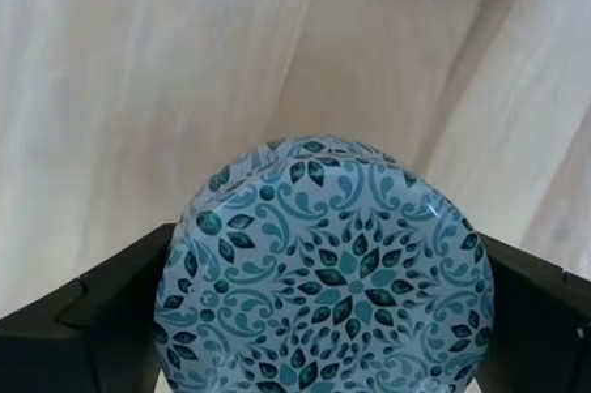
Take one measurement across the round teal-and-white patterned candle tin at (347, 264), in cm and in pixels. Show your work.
Physical size ≈ 5.7 cm
Edge pixels: (165, 264), (489, 264)
Size in pixels = 489 - 165 = 324 px
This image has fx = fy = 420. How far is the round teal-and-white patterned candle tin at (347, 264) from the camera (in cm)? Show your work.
Distance = focal length · physical size / size in pixels = 420 · 5.7 / 324 = 7.4 cm
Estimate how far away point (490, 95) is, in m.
0.131
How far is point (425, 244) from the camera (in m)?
0.073
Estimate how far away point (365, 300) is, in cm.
7.5
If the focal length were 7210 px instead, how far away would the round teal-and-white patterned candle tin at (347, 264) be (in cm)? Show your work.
Distance = focal length · physical size / size in pixels = 7210 · 5.7 / 324 = 126.8 cm
